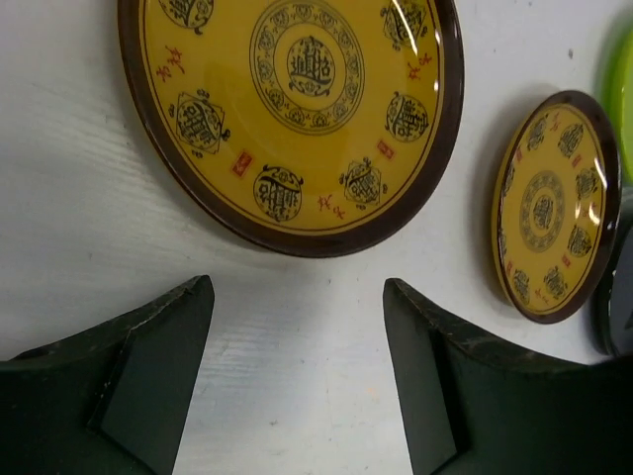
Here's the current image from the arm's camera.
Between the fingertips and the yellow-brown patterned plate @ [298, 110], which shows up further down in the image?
the fingertips
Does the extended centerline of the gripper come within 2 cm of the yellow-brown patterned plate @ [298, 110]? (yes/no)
no
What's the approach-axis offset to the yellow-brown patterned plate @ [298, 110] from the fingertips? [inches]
about 2.4 in
